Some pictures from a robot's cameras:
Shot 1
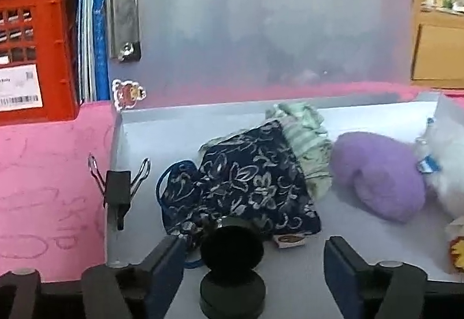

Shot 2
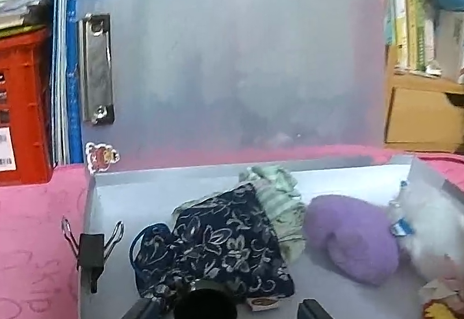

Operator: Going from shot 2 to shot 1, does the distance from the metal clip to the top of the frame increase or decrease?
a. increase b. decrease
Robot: b.
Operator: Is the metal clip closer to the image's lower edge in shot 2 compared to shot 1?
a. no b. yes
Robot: b.
